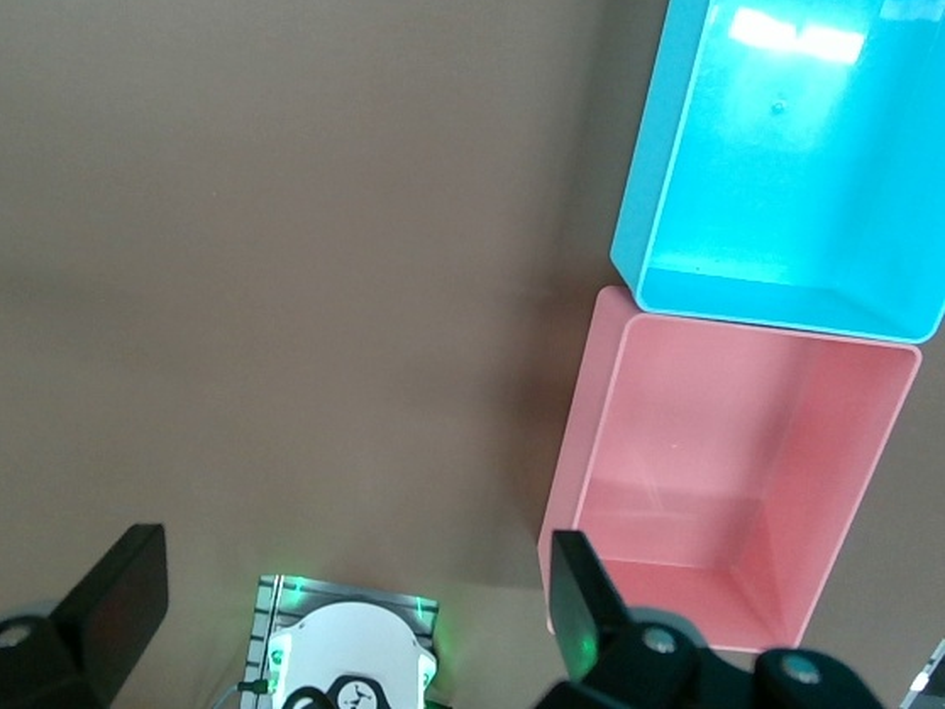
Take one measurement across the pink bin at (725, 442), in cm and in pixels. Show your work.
Real size ≈ 25.0 cm
Opposite edges: (565, 436), (855, 506)
Size in pixels = √((855 - 565)² + (506 - 436)²) = 298 px
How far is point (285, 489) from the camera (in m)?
0.66
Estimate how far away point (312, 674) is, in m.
0.63
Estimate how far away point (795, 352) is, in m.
0.62
